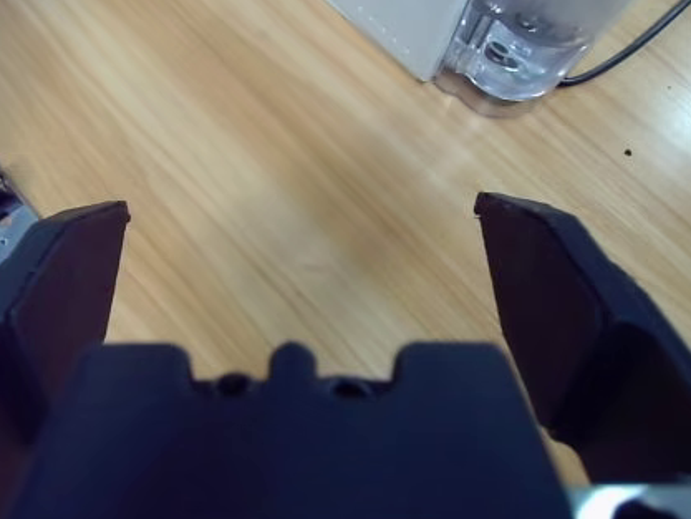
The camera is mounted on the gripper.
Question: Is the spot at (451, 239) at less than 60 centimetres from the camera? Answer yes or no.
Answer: Yes

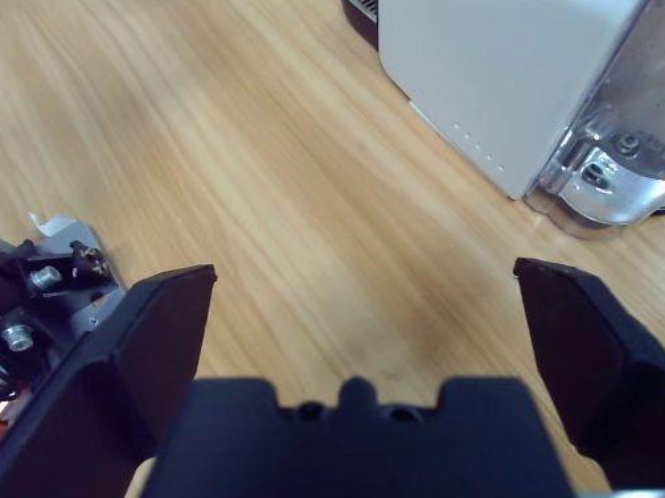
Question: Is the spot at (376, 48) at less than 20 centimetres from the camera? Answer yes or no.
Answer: No

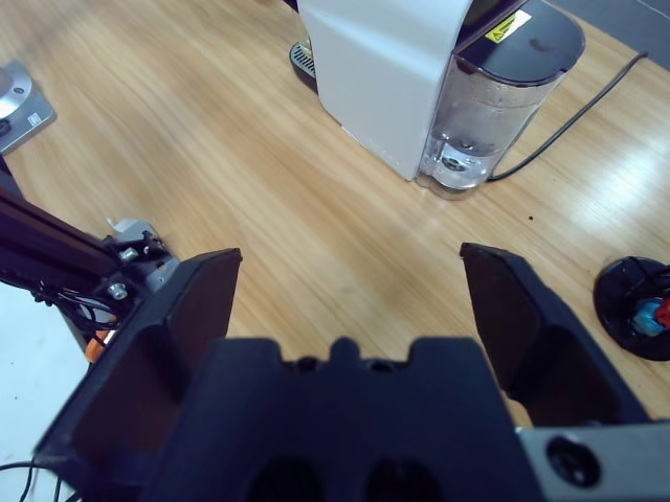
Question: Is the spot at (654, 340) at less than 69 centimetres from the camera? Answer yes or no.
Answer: Yes

